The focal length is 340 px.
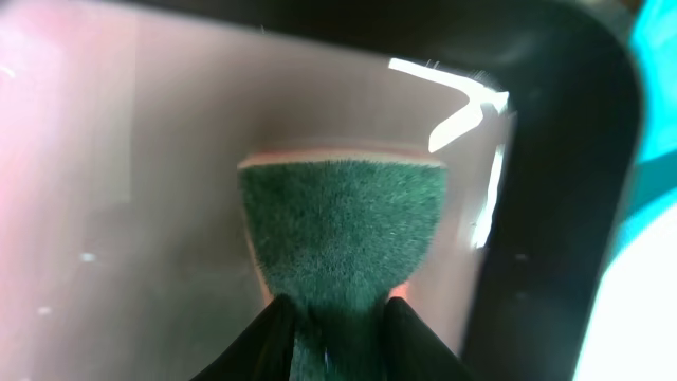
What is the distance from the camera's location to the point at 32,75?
0.359 ft

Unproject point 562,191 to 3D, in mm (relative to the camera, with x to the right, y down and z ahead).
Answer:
(60, 0, 92)

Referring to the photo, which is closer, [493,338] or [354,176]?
[354,176]

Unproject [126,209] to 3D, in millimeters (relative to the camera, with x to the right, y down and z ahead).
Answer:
(-71, 6, 114)

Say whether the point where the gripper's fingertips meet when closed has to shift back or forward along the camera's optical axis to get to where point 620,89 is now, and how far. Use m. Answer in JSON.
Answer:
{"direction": "back", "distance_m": 0.019}

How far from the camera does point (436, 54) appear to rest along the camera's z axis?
104mm

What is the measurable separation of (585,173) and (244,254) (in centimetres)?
10.2

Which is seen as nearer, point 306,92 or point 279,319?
point 279,319

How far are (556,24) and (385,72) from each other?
0.048 m

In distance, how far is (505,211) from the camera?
112mm

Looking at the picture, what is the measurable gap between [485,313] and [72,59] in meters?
0.159

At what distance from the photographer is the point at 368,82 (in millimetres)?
111

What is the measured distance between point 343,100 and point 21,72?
4.08 inches

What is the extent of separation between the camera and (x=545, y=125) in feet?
0.322

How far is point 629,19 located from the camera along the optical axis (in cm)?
10.7

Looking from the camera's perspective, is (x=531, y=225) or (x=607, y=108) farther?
(x=531, y=225)

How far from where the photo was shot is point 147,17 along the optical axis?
0.108 metres

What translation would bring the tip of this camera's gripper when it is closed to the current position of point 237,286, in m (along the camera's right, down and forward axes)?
(-0.034, -0.001, 0.022)

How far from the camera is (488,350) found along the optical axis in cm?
11.1

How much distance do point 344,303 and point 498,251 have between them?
0.058 meters

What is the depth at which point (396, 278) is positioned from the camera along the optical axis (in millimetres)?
89

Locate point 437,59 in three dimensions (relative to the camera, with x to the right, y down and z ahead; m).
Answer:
(0.030, -0.041, 0.106)

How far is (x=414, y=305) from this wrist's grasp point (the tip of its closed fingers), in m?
0.036

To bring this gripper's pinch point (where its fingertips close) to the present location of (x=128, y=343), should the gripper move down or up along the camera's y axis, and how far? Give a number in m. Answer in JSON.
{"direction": "down", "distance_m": 0.020}

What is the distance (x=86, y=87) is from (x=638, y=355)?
0.690ft
